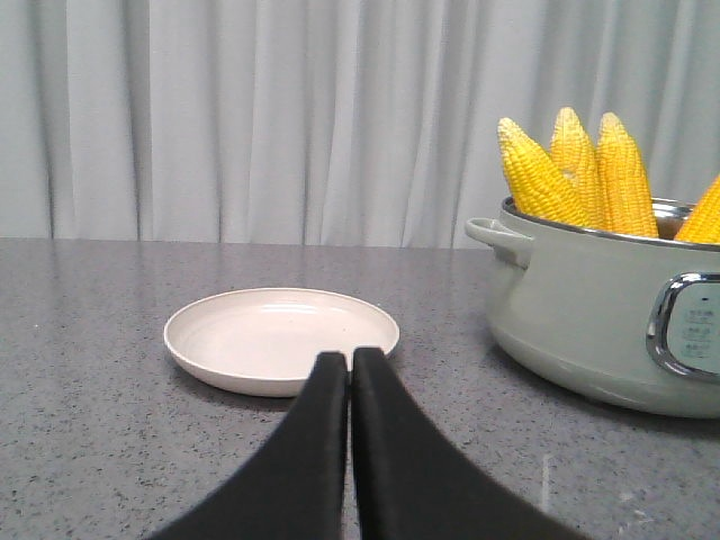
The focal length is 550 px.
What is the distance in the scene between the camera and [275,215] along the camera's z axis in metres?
0.87

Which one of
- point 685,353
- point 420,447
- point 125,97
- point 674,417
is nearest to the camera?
point 420,447

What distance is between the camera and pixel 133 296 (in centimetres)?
61.9

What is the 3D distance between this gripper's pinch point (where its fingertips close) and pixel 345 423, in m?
0.03

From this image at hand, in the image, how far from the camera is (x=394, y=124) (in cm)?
86.2

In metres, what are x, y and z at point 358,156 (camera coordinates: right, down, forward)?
(0.018, -0.137, 0.858)

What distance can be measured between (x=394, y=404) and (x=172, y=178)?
0.80 meters

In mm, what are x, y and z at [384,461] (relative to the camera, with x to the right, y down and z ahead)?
(5, 29, 75)

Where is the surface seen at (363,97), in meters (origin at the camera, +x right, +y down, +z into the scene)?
(0.026, -0.223, 0.838)

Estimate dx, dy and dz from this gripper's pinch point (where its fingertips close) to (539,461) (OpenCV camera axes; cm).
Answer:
(12.2, 10.7, 23.7)

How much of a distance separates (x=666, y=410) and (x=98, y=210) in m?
0.76

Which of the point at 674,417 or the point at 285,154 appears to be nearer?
the point at 674,417

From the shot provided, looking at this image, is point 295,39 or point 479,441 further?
point 295,39

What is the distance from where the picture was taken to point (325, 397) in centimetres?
9.4

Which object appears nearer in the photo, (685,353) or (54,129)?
(685,353)

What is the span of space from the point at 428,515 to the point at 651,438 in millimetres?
399

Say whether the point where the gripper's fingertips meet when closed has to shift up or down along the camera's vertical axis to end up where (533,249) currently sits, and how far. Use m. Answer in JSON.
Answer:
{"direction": "up", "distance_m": 0.028}

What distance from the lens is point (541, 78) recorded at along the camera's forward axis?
86.4 cm

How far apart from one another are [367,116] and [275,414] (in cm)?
56.1

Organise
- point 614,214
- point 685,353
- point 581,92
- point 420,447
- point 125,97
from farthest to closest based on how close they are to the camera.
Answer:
point 581,92
point 125,97
point 614,214
point 685,353
point 420,447

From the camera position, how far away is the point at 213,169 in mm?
846

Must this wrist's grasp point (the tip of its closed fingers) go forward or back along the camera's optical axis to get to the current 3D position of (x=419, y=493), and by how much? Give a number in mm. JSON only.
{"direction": "back", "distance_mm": 53}

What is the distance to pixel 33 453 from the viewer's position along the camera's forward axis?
13.41 inches

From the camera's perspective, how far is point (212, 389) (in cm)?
42.3

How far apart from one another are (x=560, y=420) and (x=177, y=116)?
651mm

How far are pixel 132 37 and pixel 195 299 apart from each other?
42.5 cm

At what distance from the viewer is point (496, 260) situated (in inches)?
18.82
